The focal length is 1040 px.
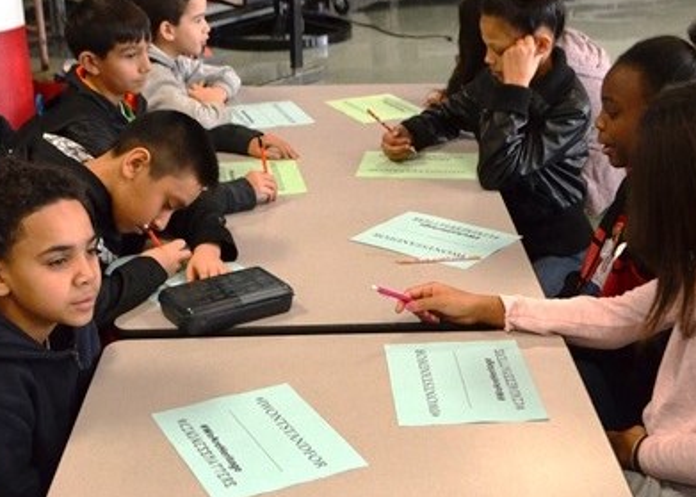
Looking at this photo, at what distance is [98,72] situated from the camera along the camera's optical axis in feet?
7.67

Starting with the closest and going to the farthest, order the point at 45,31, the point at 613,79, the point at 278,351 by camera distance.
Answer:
the point at 278,351, the point at 613,79, the point at 45,31

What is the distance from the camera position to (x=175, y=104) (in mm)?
2566

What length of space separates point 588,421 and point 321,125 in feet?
4.77

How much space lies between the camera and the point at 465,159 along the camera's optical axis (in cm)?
238

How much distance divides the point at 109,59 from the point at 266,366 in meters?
1.11

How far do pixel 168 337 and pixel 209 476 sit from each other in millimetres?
424

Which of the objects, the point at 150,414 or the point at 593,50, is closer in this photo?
the point at 150,414

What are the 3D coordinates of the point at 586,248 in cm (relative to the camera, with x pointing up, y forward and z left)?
(0, 241, -54)

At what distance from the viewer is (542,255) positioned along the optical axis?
2367 mm

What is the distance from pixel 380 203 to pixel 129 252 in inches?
19.9

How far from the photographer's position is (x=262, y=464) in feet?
3.96

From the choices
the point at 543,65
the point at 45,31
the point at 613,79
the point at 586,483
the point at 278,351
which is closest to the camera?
the point at 586,483

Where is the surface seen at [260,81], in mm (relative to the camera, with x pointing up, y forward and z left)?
(830, 5162, 434)

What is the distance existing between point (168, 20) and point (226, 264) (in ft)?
3.97

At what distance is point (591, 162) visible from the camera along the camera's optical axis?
2.51m

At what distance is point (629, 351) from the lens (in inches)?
73.7

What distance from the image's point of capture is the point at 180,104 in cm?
256

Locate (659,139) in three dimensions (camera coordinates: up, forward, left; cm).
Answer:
(14, 140, -41)

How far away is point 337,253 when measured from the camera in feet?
6.05

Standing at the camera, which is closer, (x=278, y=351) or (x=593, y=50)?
(x=278, y=351)

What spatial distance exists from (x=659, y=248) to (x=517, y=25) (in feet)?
3.17
